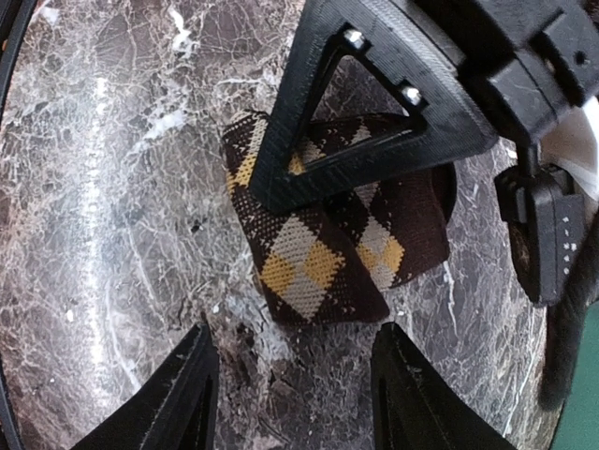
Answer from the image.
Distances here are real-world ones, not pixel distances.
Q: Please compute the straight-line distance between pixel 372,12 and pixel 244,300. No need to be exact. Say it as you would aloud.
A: Eleven centimetres.
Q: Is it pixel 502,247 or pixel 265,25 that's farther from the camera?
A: Pixel 502,247.
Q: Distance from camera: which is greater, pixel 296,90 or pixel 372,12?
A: Pixel 296,90.
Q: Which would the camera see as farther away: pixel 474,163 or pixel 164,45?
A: Pixel 474,163.
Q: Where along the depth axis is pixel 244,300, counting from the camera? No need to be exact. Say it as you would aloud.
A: Thirteen centimetres.
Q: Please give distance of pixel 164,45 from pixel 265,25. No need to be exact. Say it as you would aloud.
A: Five centimetres.
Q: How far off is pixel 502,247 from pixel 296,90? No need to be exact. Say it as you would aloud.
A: Eighteen centimetres.
